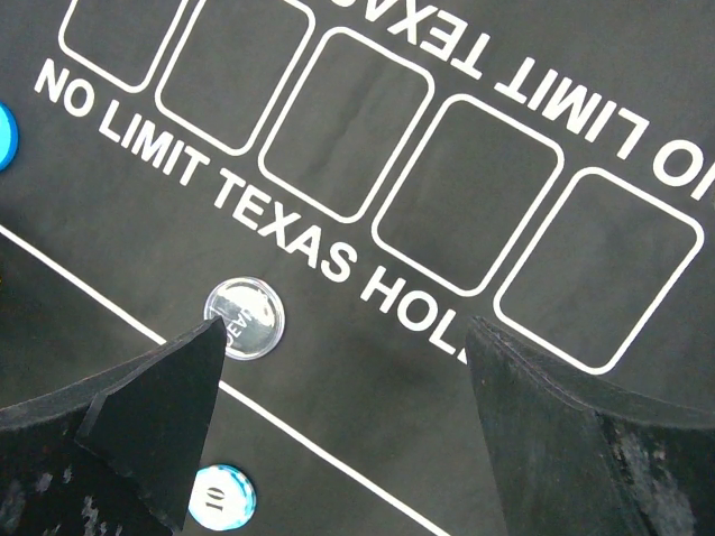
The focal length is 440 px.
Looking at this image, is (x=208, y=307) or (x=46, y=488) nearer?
(x=46, y=488)

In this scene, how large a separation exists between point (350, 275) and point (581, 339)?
13.0 cm

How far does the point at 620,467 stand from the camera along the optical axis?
0.197 ft

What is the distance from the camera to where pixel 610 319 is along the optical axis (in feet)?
0.751

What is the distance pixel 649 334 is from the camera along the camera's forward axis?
0.226 m

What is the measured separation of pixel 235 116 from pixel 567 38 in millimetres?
187

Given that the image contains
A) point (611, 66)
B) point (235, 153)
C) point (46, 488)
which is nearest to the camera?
point (46, 488)

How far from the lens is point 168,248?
10.78 inches

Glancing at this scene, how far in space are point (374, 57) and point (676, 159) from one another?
0.543 ft

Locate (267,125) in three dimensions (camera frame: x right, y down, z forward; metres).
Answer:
(-0.052, -0.083, 0.257)

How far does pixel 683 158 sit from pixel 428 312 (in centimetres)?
15.0

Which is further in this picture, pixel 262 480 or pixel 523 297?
pixel 262 480

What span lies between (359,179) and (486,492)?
0.629ft

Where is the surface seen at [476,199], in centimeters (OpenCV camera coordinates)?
(6.4, -3.7, 23.8)

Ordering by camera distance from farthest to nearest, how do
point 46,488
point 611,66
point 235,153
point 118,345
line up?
point 118,345, point 235,153, point 611,66, point 46,488

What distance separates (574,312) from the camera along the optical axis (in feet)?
0.761

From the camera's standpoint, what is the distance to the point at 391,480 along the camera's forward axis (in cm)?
25.6

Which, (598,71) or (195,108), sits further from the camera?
(195,108)

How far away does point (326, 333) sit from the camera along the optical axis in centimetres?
25.8

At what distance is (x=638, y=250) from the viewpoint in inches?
8.83

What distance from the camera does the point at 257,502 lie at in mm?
274

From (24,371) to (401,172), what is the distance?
289 mm

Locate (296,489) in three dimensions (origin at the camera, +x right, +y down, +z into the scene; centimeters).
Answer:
(-3.7, 13.6, 26.8)
